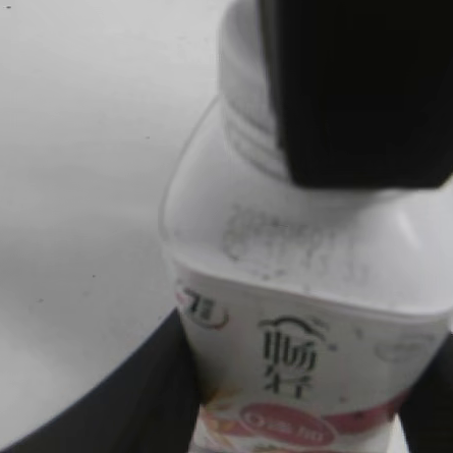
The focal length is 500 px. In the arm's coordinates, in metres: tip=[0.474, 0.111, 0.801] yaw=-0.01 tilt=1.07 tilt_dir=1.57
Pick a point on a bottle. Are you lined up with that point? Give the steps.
Bottle: at (320, 301)
Where the gripper would land if it went straight down: (297, 387)
Error right in the image: about 0.003 m
Error up in the image: about -0.020 m (as if seen from straight overhead; perspective puts the point's pixel above the landing spot)
Image right, in the arm's axes = (cos(yaw), sin(yaw)) = (cos(-0.01), sin(-0.01)) = (1.000, -0.010)
Image up, in the arm's axes = (-sin(yaw), cos(yaw)) = (0.010, 1.000)
Move = error right * image right + error up * image up = 0.003 * (1.000, -0.010) + (-0.020) * (0.010, 1.000) = (0.003, -0.020) m
Goal = tip + move = (0.474, 0.111) + (0.003, -0.020) = (0.477, 0.091) m
Length of the move = sqrt(0.003^2 + (-0.020)^2) = 0.02022 m
Lined up (within 0.02 m)? 0.02022 >= 0.02, so no
